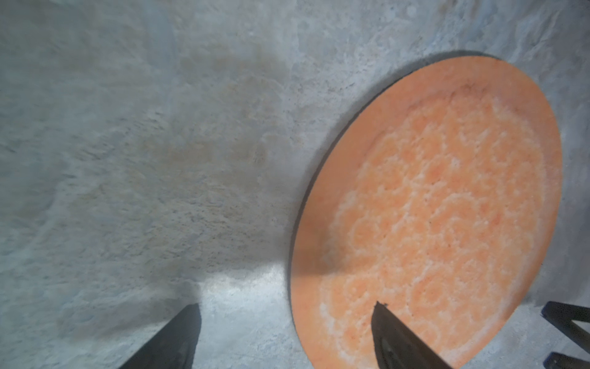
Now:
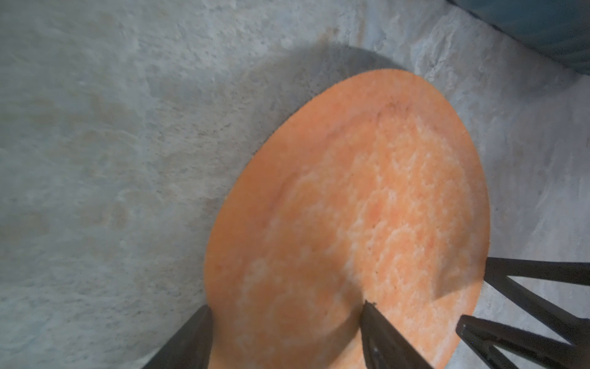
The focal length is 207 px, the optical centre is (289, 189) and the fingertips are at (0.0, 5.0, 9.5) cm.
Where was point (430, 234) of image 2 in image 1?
[496, 210]
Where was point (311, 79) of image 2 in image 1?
[425, 48]
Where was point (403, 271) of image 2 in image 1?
[461, 235]
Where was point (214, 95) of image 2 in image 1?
[345, 55]
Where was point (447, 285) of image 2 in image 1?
[506, 264]
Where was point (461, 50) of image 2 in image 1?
[563, 30]
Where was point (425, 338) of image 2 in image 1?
[475, 308]
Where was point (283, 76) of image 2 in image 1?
[402, 43]
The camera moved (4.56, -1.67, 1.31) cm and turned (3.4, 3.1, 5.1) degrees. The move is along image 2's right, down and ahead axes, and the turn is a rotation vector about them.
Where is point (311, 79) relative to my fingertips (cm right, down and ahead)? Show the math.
Same point in image 1: (425, 48)
Lens distortion: small
Without the rotation = (425, 48) rotated by (-3.4, -3.1, -5.1) degrees = (393, 59)
Shift in x = 393 − 311 = 82 px
Pixels from centre = 393 − 289 = 104 px
Depth = (focal length × move right − pixels from centre × move ahead) ÷ shift = (207 × 4.56 − 104 × 1.31) ÷ 82 = (943.92 − 136.24) ÷ 82 = 807.68 ÷ 82 = 9.8 cm
Right of the camera ≈ 1.1 cm
Down from the camera ≈ -4.9 cm
Offset = (right, down, depth) − fingertips = (1.1, -4.9, 9.8) − (0.0, 5.0, 9.5) = (1.1, -9.9, 0.3) cm
Between the fingers? no
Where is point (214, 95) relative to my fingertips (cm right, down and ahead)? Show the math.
Same point in image 1: (345, 55)
Lens distortion: small
Without the rotation = (345, 55) rotated by (-3.4, -3.1, -5.1) degrees = (320, 69)
Shift in x = 320 − 214 = 106 px
Pixels from centre = 320 − 289 = 31 px
Depth = (focal length × move right − pixels from centre × move ahead) ÷ shift = (207 × 4.56 − 31 × 1.31) ÷ 106 = (943.92 − 40.61) ÷ 106 = 903.31 ÷ 106 = 8.5 cm
Right of the camera ≈ -3.1 cm
Down from the camera ≈ -3.6 cm
Offset = (right, down, depth) − fingertips = (-3.1, -3.6, 8.5) − (0.0, 5.0, 9.5) = (-3.1, -8.6, -1.0) cm
Between the fingers? no
